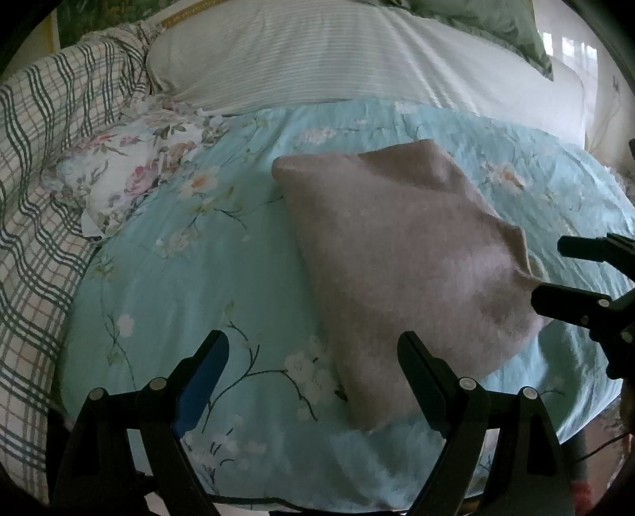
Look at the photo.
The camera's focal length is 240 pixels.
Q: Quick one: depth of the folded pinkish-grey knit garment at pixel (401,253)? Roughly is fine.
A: Its depth is about 19cm.
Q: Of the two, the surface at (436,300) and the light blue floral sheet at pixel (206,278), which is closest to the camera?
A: The surface at (436,300).
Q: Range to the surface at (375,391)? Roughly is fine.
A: About 14cm from the camera.
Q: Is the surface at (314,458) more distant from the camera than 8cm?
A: Yes
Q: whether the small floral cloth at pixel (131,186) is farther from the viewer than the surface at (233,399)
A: Yes
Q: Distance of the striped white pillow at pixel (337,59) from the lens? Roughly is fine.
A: Approximately 41cm.
